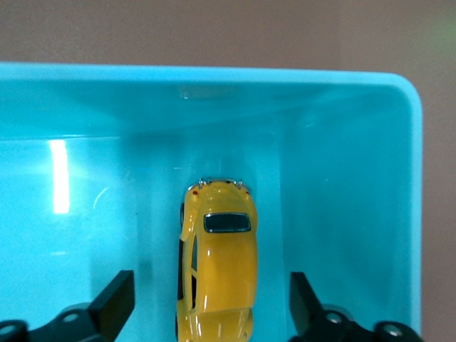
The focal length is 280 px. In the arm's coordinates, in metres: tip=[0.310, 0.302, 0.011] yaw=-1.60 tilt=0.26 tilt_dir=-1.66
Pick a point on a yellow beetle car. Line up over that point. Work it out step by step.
Yellow beetle car: at (217, 276)
Where the gripper would land: (212, 278)
Error right in the image ≈ -0.001 m
Error up in the image ≈ 0.012 m
Image right, in the arm's axes = (cos(yaw), sin(yaw)) = (cos(-1.60), sin(-1.60)) = (-0.029, -1.000)
Image up, in the arm's axes = (-sin(yaw), cos(yaw)) = (1.000, -0.029)
Move = error right × image right + error up × image up = -0.001 × (-0.029, -1.000) + 0.012 × (1.000, -0.029) = (0.012, 0.001) m
New position = tip + move = (0.310, 0.302) + (0.012, 0.001) = (0.322, 0.303) m
Distance to move = √(0.012² + 0.001²) = 0.012 m
Lined up already (within 0.02 m)? 0.012 < 0.02, so yes
